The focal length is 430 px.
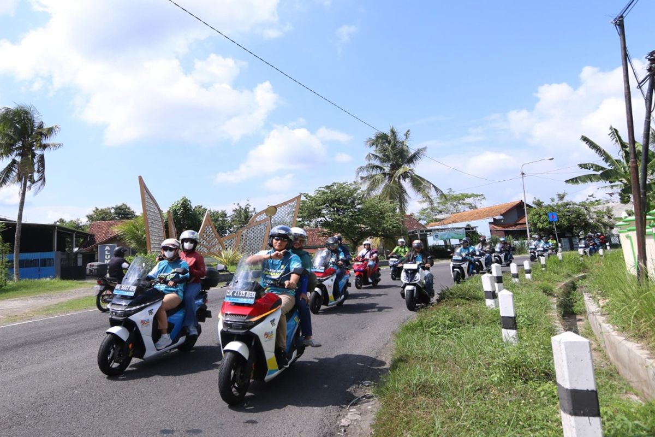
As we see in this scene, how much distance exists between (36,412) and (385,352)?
3904mm

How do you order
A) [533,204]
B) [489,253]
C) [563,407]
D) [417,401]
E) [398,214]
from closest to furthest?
1. [563,407]
2. [417,401]
3. [489,253]
4. [398,214]
5. [533,204]

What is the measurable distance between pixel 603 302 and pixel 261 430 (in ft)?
16.5

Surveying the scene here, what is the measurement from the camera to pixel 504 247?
63.7 feet

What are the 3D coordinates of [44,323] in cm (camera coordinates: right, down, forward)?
(-585, 216, 889)

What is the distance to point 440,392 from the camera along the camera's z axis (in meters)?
3.62

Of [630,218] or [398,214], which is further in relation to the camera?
[398,214]

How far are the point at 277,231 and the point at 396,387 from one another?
2099 millimetres

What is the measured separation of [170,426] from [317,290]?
5.30 meters

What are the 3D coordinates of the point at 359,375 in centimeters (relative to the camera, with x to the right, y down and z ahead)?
(37, 178, 488)

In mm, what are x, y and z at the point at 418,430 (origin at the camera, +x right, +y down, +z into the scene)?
(648, 1500, 3049)

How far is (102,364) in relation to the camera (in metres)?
4.71

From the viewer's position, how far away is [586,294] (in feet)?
24.9

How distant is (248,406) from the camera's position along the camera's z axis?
3.96 meters

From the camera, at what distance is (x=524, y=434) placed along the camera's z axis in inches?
110

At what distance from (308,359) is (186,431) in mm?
2249

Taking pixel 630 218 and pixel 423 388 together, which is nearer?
pixel 423 388

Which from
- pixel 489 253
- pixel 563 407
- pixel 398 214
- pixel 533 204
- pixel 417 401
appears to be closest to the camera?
pixel 563 407

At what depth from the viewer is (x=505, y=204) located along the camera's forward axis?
1826 inches

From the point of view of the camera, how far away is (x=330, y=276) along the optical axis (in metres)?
9.20

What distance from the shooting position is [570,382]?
2.18 meters

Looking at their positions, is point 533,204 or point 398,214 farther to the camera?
point 533,204

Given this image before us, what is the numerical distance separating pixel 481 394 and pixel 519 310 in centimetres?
331
